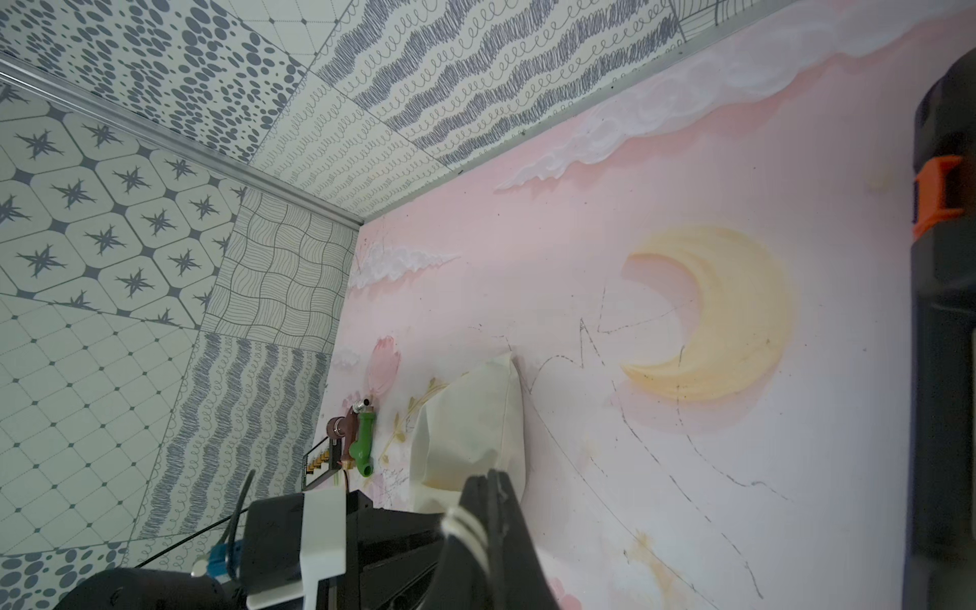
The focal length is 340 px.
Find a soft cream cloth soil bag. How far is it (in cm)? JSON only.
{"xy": [469, 439], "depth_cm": 37.4}
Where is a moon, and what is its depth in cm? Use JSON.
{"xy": [740, 337], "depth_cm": 27.4}
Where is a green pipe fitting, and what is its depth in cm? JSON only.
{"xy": [361, 448], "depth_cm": 59.3}
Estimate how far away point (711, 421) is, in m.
0.274
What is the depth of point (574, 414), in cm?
35.7
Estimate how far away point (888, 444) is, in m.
0.209
